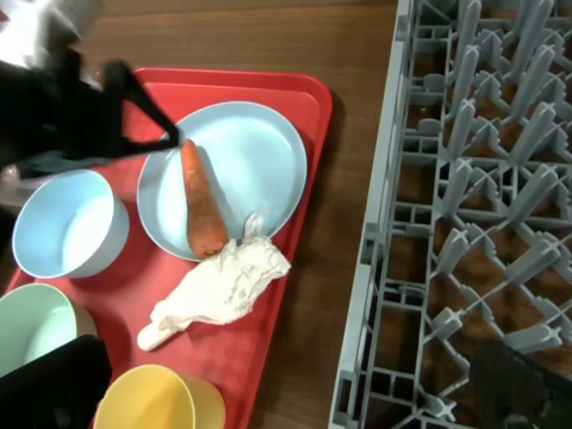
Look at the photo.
Prompt: Operator question: how far should I jog the arm left/right and up/down to center on the dishwasher rack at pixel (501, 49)? (Unit: centimeters) Count left and down as positive.
Response: (-20.4, -6.2)

Prompt: Check: the mint-green bowl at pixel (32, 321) lies to the left of the end effector?
Response: yes

Prompt: Determine the axial distance between the fingertips and the dishwasher rack. (Unit: centimeters)
Response: 33.1

Prompt: What forward advance puts the fingertips level with the mint-green bowl? (Unit: centimeters)
Response: 23.2

